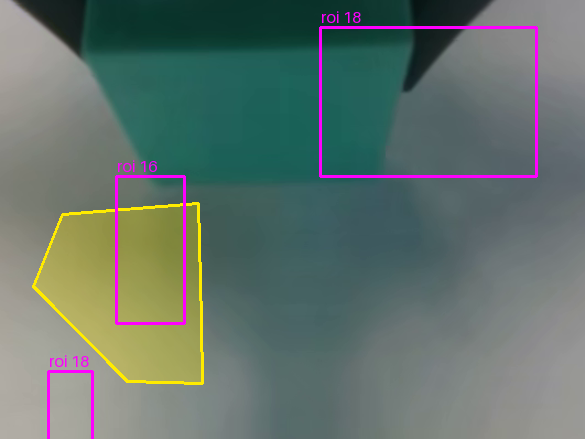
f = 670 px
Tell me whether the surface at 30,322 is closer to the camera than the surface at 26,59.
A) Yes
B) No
A

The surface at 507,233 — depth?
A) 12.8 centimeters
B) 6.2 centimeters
A

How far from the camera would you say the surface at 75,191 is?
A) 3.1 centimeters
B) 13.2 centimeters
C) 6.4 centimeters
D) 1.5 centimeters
B

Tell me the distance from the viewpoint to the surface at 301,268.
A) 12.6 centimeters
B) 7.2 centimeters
A

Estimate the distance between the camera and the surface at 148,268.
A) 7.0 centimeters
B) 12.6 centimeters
B

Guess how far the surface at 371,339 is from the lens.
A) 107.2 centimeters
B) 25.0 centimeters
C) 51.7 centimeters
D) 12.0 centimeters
D

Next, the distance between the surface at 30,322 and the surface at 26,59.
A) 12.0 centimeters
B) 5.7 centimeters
B

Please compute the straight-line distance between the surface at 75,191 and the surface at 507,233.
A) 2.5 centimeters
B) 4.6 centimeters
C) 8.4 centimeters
C

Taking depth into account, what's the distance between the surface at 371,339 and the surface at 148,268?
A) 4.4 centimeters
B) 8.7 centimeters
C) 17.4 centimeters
A

